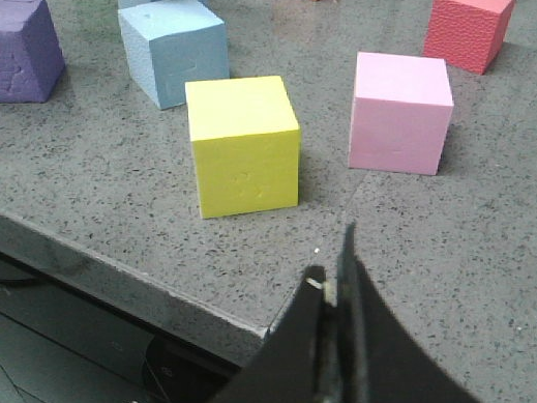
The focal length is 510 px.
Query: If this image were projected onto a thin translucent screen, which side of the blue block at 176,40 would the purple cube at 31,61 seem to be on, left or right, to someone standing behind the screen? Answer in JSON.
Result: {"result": "right"}
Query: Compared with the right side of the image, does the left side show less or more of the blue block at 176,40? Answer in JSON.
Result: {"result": "more"}
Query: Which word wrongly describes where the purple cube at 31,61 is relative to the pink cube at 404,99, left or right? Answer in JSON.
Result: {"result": "right"}
